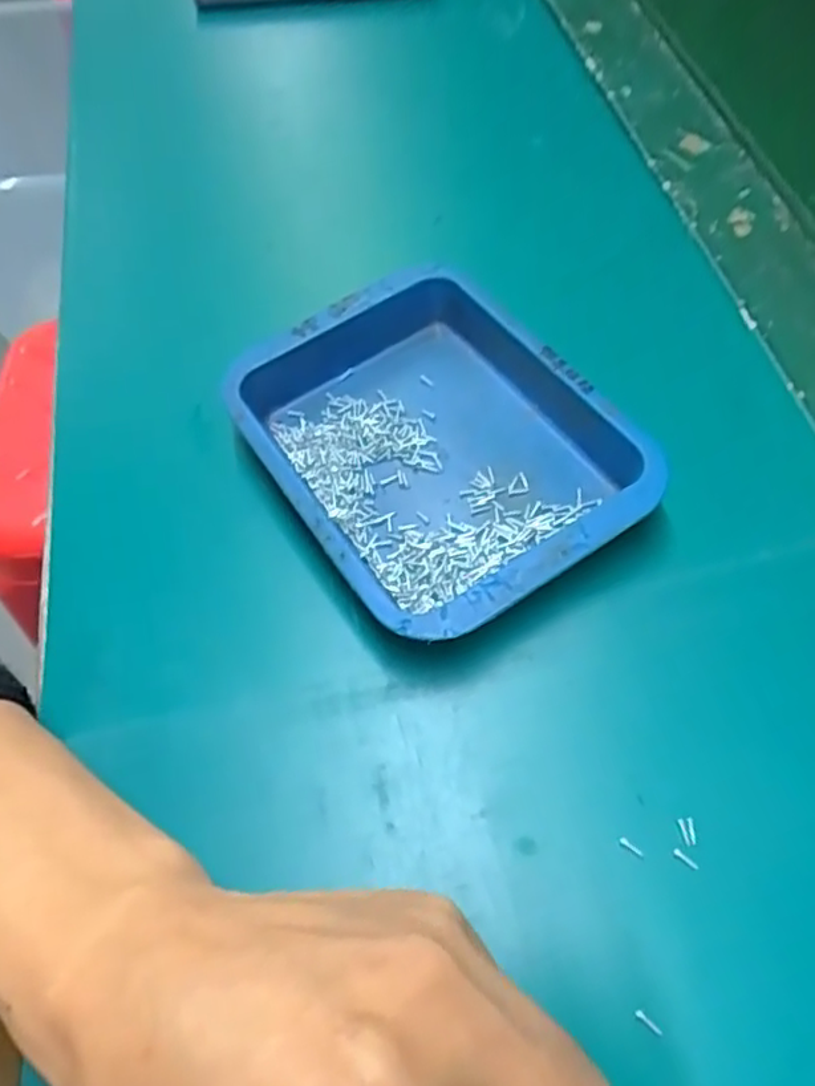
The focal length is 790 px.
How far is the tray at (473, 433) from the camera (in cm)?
31.1
